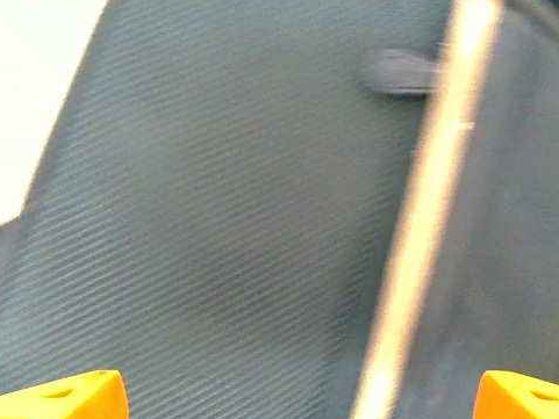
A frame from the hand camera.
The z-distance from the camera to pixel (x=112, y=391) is 9.0 cm.
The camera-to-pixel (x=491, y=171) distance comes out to 20.5 cm.
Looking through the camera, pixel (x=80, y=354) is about 16.2 cm away.
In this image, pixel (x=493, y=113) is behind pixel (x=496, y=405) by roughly 12.7 cm.
